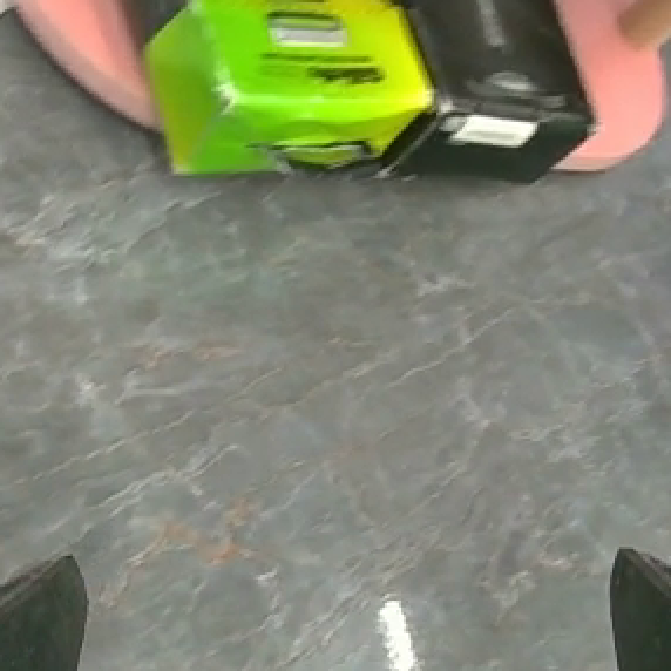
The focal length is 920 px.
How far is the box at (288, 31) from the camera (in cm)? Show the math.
True span: about 11.2 cm
Edges: (138, 36), (410, 27)
Apparent span = sqrt((410 - 138)^2 + (36 - 27)^2) = 272 px
Distance = focal length * true span / apparent span = 920 * 11.2 / 272 = 37.9 cm
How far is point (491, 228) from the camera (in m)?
0.495
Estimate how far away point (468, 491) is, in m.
0.435
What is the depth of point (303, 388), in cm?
40.6
